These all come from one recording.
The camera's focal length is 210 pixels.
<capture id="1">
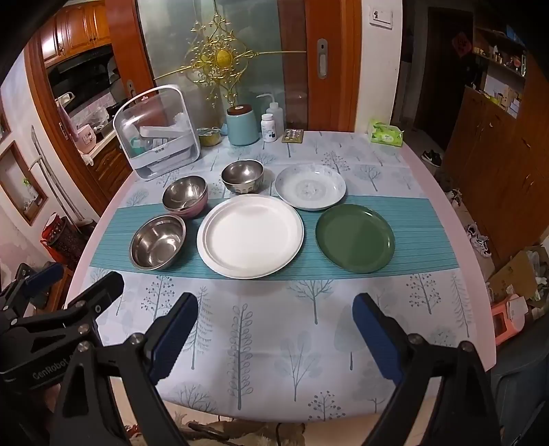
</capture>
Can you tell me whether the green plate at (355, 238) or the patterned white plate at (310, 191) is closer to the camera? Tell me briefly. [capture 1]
That would be the green plate.

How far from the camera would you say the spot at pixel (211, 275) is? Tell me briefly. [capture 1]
Close to 0.404 m.

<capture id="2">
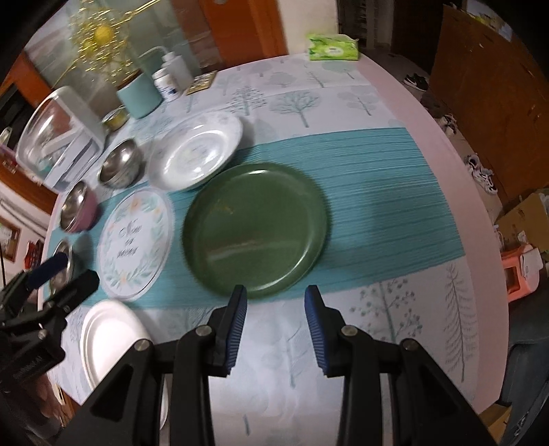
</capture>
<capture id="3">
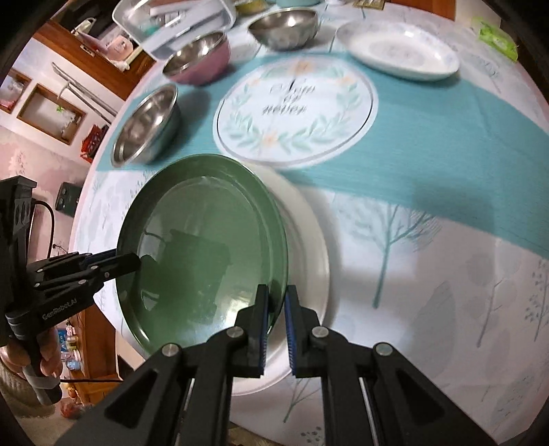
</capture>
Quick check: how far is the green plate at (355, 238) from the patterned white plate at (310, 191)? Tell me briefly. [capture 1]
That's roughly 0.170 m.

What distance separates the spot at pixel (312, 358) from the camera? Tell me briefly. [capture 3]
About 0.069 m.

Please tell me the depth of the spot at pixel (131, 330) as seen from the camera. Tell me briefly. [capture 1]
0.329 m or so.

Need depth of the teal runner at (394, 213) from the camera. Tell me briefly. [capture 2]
Roughly 0.230 m.

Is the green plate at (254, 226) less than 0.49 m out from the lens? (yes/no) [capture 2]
yes

